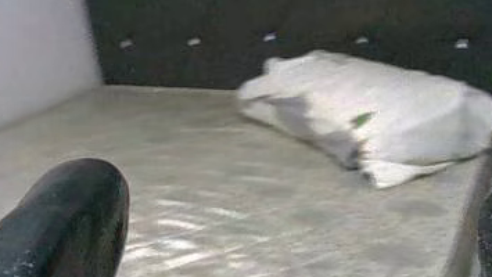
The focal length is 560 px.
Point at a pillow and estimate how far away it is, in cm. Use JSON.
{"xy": [394, 122], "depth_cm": 108.8}
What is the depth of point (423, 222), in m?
0.867
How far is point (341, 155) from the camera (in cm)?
110.4
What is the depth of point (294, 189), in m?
0.943
